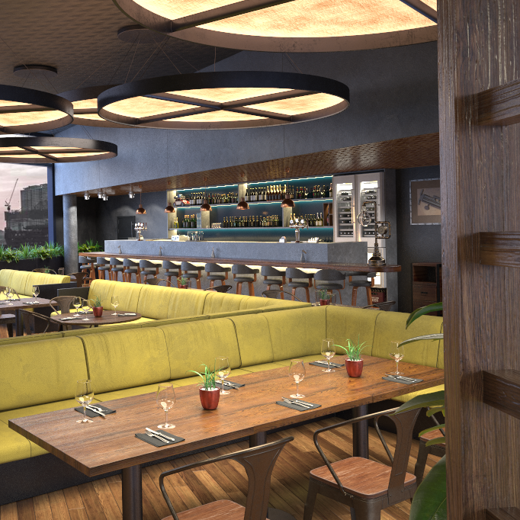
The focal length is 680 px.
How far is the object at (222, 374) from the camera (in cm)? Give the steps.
Edges: (222, 357), (223, 394)
True size ≈ 21.7 cm
Size in the image = √((223 - 222)² + (394 - 357)²) = 37 px
Distance = focal length · true size / size in the image = 680 · 21.7 / 37 = 398.8 cm
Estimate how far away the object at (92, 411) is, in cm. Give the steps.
Edges: (73, 408), (115, 411)
True size ≈ 22.6 cm
Size in the image = √((115 - 73)² + (411 - 408)²) = 42 px
Distance = focal length · true size / size in the image = 680 · 22.6 / 42 = 365.9 cm
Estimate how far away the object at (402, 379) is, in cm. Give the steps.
Edges: (384, 375), (420, 382)
True size ≈ 23.2 cm
Size in the image = √((420 - 384)² + (382 - 375)²) = 37 px
Distance = focal length · true size / size in the image = 680 · 23.2 / 37 = 426.4 cm
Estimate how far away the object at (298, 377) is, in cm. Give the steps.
Edges: (297, 360), (297, 398)
True size ≈ 21.8 cm
Size in the image = 398 - 360 = 38 px
Distance = focal length · true size / size in the image = 680 · 21.8 / 38 = 390.1 cm
